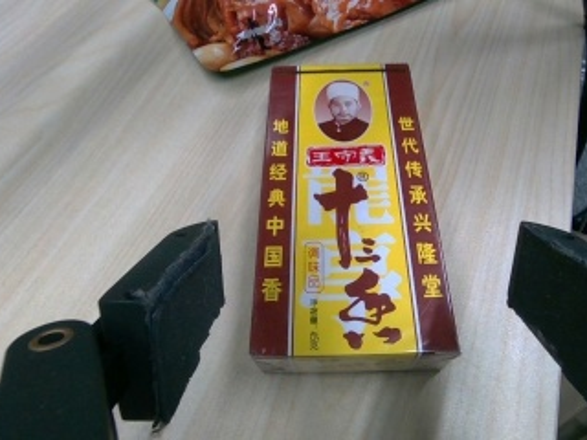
- the depth at the surface at (586, 253)?
- 7.2 cm
- depth from camera for the desk located at (81, 138)
- 18.9 cm
- If I drew a straight line from the surface at (584, 261) to the desk located at (81, 138), how long would it be?
- 19.7 cm
- Check: the surface at (169, 409) nearer than 10 cm to camera?
- Yes
